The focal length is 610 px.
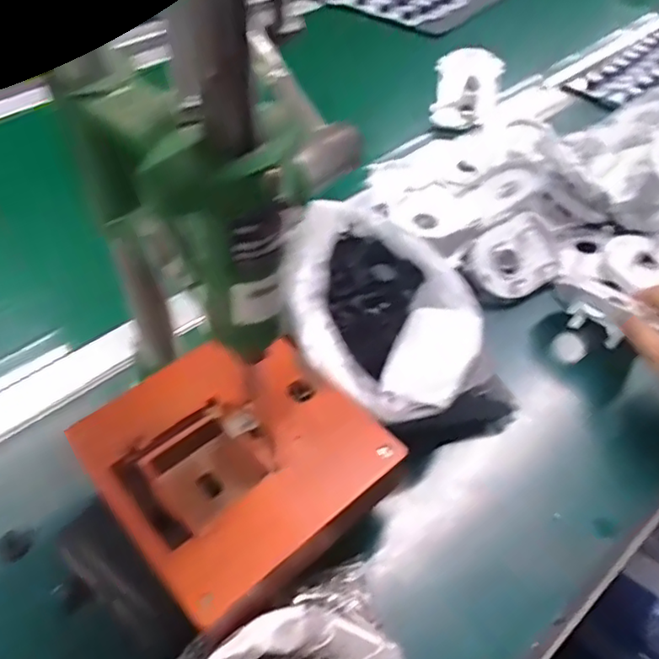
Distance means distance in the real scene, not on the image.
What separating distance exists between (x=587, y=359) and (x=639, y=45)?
528 mm

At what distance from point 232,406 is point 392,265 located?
199mm

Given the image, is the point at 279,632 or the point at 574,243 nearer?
the point at 279,632

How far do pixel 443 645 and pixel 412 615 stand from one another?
2.5 cm

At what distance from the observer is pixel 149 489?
0.356 metres

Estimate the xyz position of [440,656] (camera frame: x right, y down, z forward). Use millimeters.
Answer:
(69, 205, 384)

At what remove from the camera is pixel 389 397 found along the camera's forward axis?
401mm

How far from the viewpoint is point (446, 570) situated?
400 mm

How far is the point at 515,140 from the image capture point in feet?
2.133

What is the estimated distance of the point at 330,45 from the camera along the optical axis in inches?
36.44

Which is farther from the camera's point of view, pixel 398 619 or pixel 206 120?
pixel 398 619

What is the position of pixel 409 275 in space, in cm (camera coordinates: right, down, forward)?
(6.5, -4.4, 50.4)

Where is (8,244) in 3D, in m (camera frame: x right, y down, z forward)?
(-0.391, -0.103, 0.720)

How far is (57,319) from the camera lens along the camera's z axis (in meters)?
0.757

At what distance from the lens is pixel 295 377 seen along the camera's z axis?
15.79 inches

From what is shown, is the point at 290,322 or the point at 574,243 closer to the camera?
the point at 290,322

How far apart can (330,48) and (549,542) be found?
782 mm

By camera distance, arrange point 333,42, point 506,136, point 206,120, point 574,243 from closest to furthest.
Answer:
1. point 206,120
2. point 574,243
3. point 506,136
4. point 333,42

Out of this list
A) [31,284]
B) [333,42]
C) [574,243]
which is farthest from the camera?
[333,42]

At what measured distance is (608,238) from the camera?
0.564m

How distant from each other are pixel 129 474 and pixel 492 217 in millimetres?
392

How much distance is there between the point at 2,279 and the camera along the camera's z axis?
0.719 m

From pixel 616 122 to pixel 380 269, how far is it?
0.377m
